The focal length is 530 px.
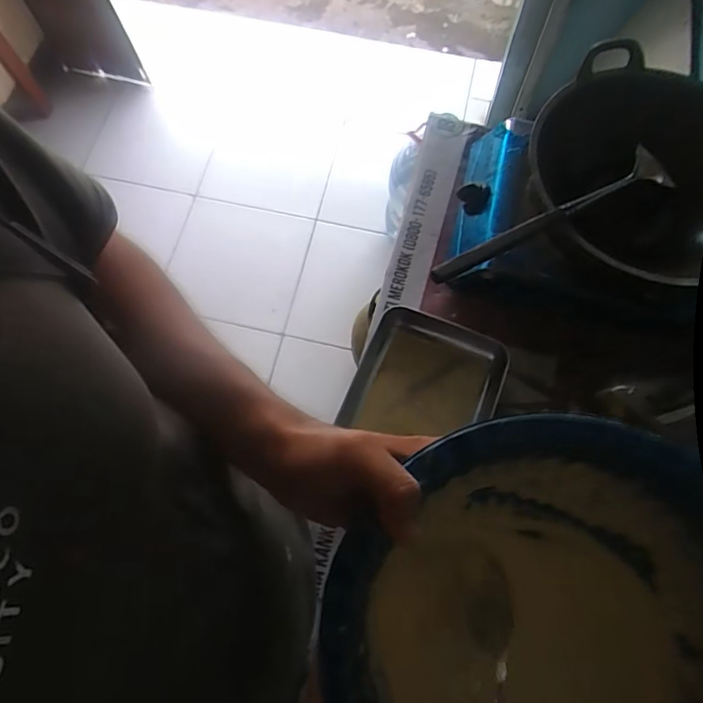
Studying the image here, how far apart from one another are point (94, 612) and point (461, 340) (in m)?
0.60

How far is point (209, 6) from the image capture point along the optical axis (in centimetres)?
217.9

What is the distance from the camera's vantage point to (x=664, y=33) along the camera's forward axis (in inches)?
45.29

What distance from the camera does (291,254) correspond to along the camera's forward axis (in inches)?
68.83

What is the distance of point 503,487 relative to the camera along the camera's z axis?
328 mm

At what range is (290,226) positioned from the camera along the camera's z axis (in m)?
1.75

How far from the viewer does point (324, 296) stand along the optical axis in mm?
1724

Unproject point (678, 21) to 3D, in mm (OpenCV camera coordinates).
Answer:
(701, -708, 1127)

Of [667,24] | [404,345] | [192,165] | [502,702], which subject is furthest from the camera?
[192,165]

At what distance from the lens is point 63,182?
0.30m

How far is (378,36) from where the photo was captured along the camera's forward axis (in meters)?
2.07

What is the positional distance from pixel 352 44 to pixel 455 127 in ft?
4.76

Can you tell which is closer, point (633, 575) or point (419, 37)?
point (633, 575)

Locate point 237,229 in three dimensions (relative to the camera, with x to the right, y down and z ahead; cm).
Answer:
(-38.6, -41.5, 178.4)

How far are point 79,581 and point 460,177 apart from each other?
2.659 feet

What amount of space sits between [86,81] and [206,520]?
228.9cm

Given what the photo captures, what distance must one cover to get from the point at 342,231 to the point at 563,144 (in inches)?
39.34

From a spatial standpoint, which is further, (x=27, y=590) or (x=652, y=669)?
(x=652, y=669)

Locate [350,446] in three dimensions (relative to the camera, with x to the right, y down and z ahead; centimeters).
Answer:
(-0.1, 4.8, 26.7)

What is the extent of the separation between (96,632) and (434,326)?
598mm

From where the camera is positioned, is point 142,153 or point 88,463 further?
point 142,153

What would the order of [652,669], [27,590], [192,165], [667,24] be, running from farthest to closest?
1. [192,165]
2. [667,24]
3. [652,669]
4. [27,590]

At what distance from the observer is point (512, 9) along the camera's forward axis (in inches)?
82.91
